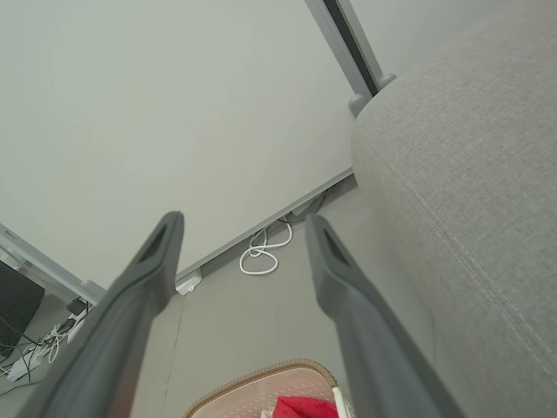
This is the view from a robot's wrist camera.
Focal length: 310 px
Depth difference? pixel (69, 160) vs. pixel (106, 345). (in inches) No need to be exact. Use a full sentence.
The depth gap between pixel (106, 345) and the farther pixel (69, 160) is 25 inches.
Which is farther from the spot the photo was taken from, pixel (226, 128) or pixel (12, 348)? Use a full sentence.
Of pixel (226, 128) and pixel (12, 348), the one with the larger depth is pixel (12, 348).
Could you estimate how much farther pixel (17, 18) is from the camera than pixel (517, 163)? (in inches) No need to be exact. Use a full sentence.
The camera's distance to pixel (17, 18) is greater than its distance to pixel (517, 163) by 12 inches.
